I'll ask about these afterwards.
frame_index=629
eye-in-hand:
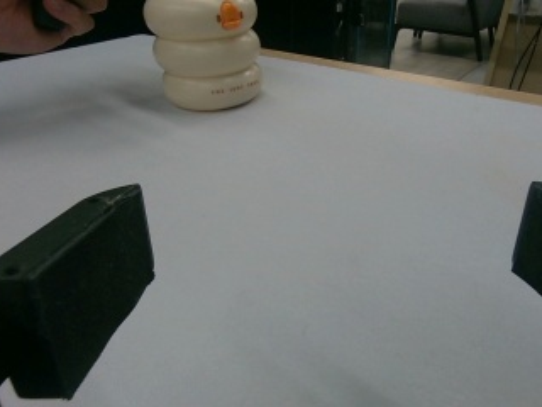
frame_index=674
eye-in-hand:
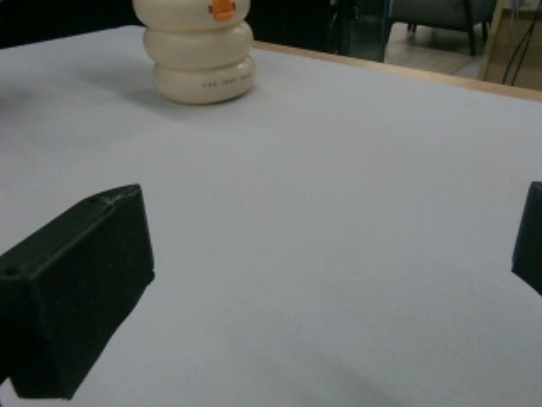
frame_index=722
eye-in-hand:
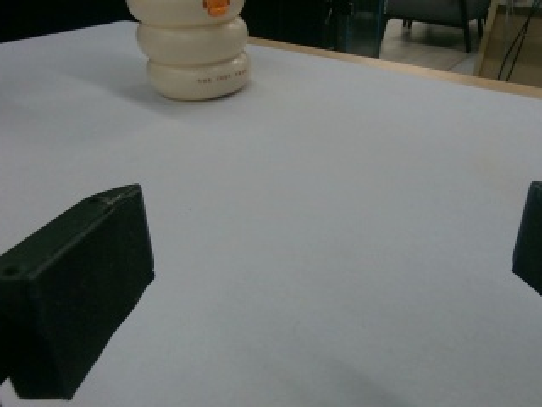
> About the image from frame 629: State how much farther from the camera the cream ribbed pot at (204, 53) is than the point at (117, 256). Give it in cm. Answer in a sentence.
The cream ribbed pot at (204, 53) is 25.9 cm farther back.
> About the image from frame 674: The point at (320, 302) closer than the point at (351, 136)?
yes
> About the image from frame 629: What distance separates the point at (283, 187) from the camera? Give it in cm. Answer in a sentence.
It's roughly 25.2 cm from the lens.
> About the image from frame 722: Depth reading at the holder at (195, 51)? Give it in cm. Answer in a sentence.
The depth is 33.1 cm.
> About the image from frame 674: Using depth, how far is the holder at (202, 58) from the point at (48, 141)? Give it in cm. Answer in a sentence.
The distance is about 14.5 cm.
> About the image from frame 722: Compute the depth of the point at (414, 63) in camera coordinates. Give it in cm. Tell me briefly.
Looks like 271.5 cm.
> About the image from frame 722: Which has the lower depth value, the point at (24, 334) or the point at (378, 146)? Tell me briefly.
The point at (24, 334).
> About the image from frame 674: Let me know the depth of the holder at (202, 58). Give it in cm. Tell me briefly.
Somewhere near 33.5 cm.
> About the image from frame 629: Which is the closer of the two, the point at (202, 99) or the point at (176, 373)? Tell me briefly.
Should be the point at (176, 373).
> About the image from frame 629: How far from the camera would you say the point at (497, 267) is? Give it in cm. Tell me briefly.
Estimated at 17.5 cm.
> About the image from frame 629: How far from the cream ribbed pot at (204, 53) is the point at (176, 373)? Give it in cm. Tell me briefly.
Straight line: 27.6 cm.
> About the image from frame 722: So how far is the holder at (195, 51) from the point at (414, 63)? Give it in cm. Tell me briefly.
Somewhere around 281.3 cm.
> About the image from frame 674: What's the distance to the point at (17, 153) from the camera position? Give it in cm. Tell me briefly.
Estimated at 30.2 cm.
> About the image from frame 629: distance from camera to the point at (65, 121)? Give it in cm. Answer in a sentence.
It's 37.2 cm away.
